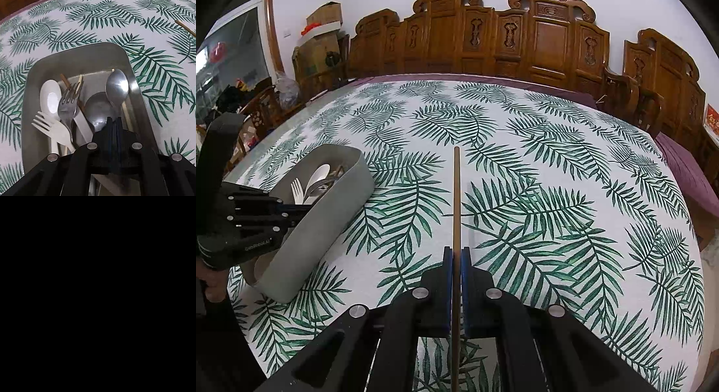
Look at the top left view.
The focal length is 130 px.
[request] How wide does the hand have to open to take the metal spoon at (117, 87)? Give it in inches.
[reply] 1 inch.
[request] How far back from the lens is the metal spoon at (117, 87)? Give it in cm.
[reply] 15 centimeters.
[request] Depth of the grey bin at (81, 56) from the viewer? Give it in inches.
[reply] 6 inches.
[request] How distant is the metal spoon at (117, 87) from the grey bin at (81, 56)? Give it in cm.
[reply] 6 centimeters.
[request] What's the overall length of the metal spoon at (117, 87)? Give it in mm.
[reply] 50 millimeters.
